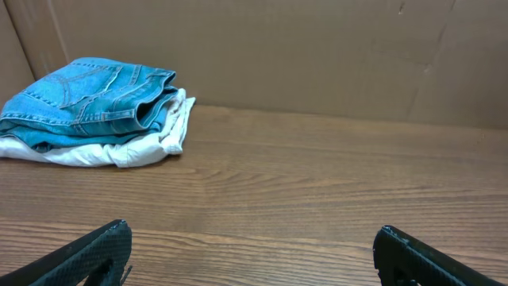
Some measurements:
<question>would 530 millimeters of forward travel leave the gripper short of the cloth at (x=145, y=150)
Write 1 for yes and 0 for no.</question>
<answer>0</answer>
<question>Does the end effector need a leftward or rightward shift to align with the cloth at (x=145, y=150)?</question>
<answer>left</answer>
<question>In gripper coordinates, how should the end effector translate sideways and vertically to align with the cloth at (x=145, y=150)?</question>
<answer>left by 160 millimeters, down by 102 millimeters</answer>
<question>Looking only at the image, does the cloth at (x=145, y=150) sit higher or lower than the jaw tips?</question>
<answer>higher</answer>
